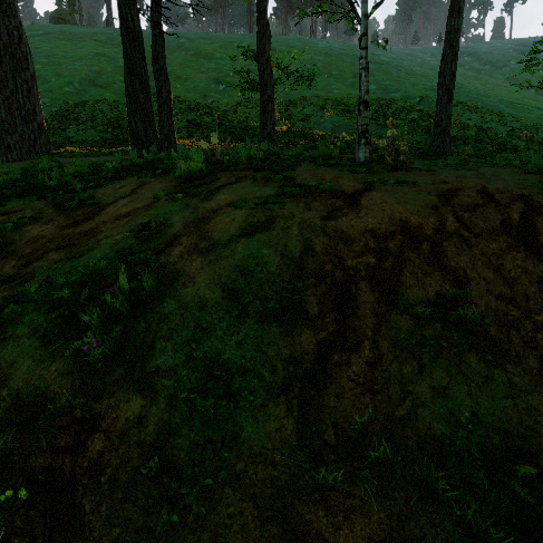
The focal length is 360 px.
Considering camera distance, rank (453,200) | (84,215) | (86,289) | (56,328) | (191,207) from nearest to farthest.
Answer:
(56,328) < (86,289) < (453,200) < (191,207) < (84,215)

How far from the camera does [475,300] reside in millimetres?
3565

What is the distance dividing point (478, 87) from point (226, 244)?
7664 cm

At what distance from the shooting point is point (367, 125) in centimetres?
805

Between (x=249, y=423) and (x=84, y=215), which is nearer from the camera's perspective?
(x=249, y=423)

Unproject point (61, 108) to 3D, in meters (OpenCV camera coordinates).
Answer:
(-17.64, -13.92, 30.90)

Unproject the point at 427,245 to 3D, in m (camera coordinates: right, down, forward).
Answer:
(1.83, -0.31, 4.00)

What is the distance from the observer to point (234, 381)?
3175 mm

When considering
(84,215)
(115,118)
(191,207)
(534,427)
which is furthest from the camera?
(115,118)

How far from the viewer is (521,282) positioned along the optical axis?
3648mm

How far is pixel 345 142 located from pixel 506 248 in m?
16.1

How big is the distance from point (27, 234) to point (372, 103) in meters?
32.9

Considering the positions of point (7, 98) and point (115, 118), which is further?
point (115, 118)

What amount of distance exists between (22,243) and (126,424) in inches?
163

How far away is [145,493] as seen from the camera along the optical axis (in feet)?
9.63

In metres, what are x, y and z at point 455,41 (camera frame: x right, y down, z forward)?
(8.07, -10.08, 14.23)

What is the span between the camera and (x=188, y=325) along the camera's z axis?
347cm

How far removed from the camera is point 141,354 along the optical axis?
3.36 m

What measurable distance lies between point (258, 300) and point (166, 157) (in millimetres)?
8333

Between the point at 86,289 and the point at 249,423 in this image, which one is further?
the point at 86,289

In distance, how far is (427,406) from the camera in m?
3.20

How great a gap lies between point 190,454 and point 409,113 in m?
30.6

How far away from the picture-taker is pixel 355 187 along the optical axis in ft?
16.6
